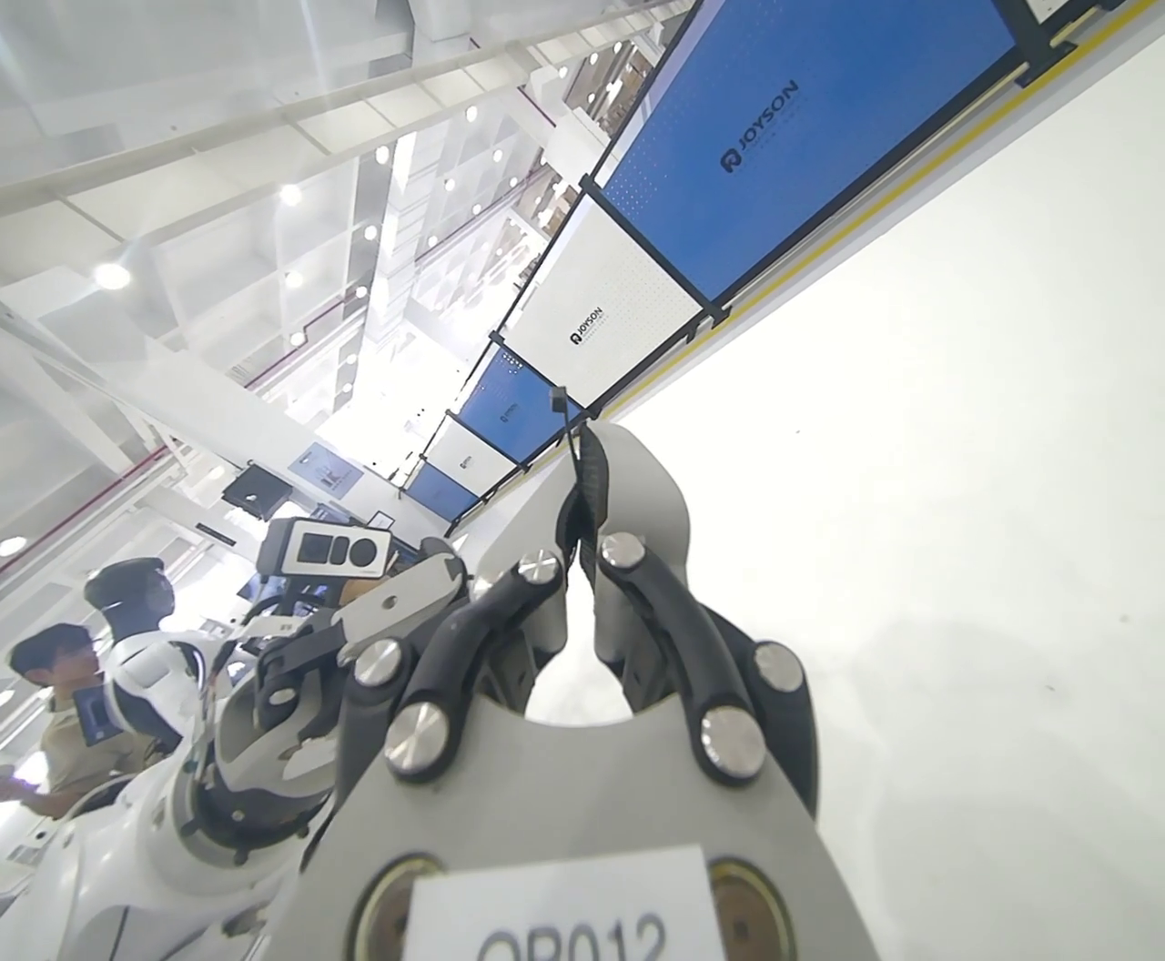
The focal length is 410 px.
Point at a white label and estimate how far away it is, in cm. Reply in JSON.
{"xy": [644, 905], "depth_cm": 4.2}
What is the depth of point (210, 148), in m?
2.821
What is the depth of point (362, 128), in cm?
337.2
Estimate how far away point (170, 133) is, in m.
2.776
